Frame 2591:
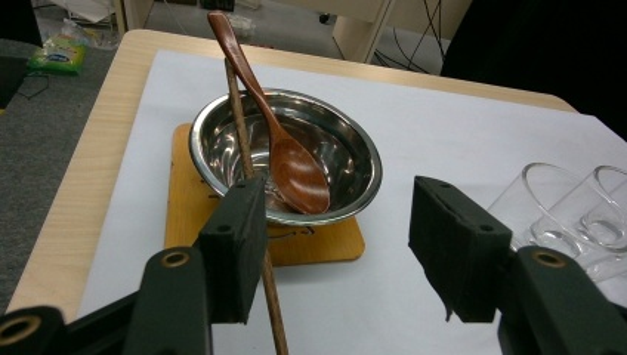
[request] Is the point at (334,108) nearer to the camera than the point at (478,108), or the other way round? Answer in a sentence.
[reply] The nearer one is the point at (334,108).
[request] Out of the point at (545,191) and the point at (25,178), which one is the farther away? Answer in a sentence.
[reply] That would be the point at (25,178).
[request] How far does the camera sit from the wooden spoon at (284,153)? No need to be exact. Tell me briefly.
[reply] About 249 mm from the camera.
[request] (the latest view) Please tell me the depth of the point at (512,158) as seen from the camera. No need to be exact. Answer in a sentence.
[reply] That's 396 mm.
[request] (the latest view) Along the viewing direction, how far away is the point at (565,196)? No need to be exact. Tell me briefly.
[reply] Maybe 246 mm.
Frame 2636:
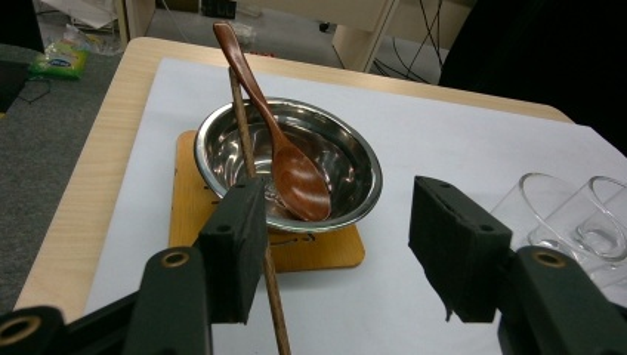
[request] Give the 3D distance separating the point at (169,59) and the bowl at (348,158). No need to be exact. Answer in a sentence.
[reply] They're about 243 mm apart.
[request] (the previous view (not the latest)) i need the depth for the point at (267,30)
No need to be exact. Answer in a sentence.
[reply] I'd say 2044 mm.
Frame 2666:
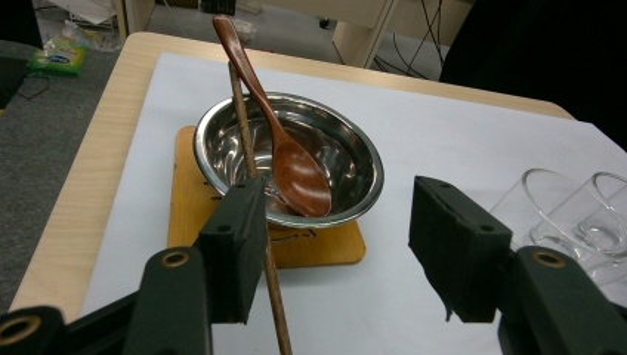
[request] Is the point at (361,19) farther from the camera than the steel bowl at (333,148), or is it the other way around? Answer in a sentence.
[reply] The point at (361,19), it's more distant.
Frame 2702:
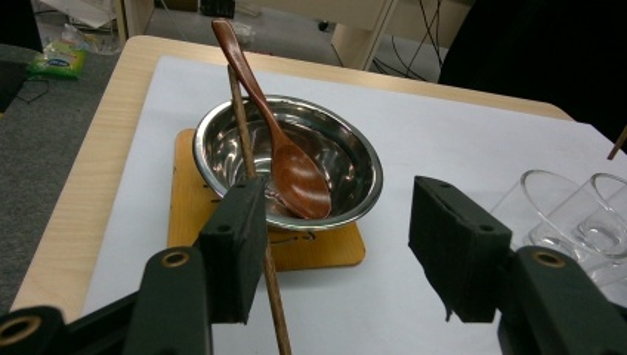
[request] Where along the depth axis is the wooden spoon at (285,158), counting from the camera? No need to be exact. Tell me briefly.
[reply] Roughly 251 mm from the viewpoint.
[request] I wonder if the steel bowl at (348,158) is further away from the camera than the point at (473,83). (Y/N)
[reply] N
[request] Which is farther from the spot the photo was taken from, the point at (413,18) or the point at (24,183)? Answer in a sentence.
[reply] It's the point at (413,18).
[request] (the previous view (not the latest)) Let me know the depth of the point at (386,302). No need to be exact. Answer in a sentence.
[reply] It's roughly 223 mm from the lens.
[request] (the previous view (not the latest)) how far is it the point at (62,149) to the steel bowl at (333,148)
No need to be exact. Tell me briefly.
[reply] Roughly 1103 mm.
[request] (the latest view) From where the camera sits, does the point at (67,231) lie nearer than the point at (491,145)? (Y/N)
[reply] Y
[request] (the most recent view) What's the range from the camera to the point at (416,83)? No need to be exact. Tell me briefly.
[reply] Around 547 mm.
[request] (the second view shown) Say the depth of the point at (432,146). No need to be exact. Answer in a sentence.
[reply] It's about 385 mm away.
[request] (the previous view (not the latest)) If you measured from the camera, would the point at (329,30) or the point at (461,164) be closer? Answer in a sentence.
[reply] The closer one is the point at (461,164).
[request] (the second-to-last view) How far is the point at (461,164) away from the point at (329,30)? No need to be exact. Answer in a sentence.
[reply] My estimate is 2303 mm.
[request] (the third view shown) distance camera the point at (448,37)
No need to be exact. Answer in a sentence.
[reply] It's about 1740 mm away.
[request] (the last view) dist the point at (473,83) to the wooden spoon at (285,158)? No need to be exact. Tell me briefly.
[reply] 1584 mm
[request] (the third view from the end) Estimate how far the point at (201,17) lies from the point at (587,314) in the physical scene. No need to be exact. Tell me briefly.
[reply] Approximately 2329 mm.
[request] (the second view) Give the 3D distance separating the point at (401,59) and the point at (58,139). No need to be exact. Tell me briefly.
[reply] Somewhere around 2113 mm.
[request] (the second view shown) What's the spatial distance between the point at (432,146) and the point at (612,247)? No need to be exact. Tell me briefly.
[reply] Somewhere around 199 mm.
